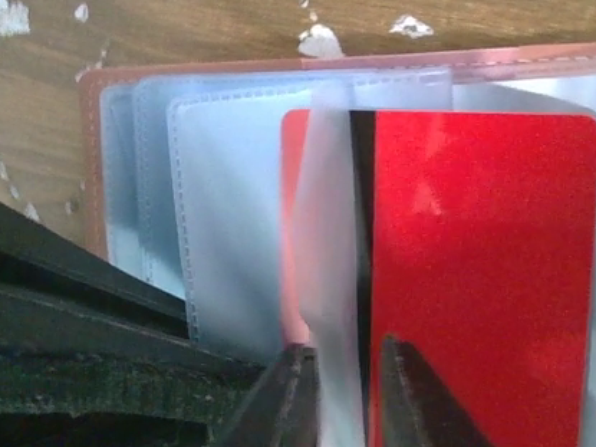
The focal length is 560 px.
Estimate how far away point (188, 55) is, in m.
0.131
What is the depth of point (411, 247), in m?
0.093
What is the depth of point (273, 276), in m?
0.101
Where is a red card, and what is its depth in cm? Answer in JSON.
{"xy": [483, 196], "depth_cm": 9.0}
